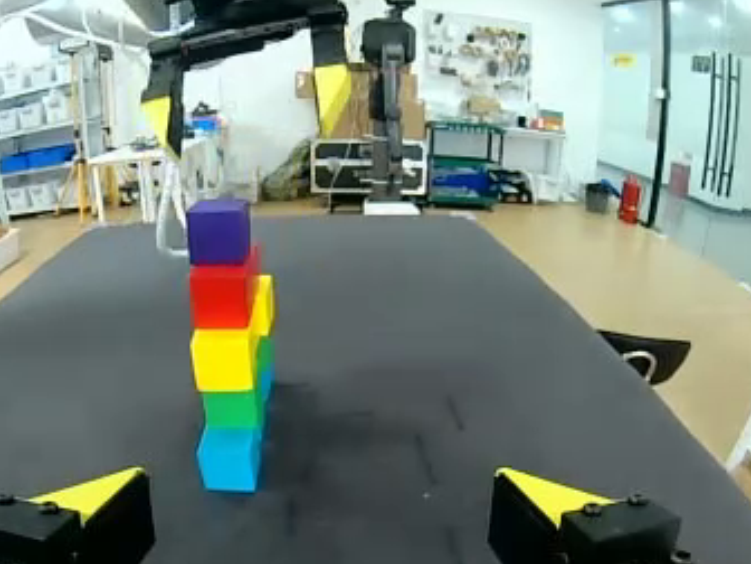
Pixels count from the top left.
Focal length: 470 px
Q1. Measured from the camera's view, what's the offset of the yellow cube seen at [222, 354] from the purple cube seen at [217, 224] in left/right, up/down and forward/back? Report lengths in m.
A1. right 0.000m / down 0.066m / forward 0.011m

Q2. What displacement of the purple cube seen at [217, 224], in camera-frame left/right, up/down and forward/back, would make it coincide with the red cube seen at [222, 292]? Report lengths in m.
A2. right 0.002m / down 0.034m / forward 0.005m

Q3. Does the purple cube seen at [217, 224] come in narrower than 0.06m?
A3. yes

